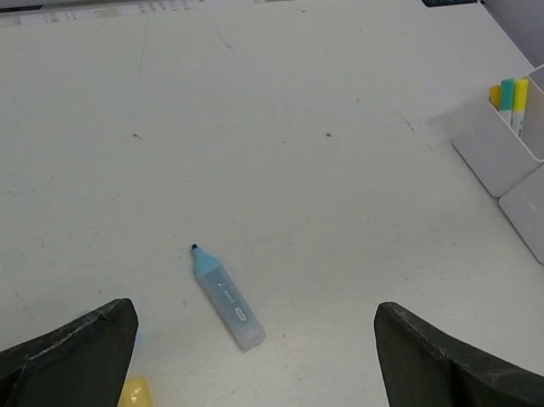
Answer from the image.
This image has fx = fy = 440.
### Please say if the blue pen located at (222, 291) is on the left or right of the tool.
The blue pen located at (222, 291)? left.

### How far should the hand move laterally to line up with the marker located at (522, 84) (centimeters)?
26.1 cm right.

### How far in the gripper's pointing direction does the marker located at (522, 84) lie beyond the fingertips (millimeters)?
Roughly 342 mm.

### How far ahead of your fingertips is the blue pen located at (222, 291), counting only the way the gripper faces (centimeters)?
13.4 cm from the fingertips.

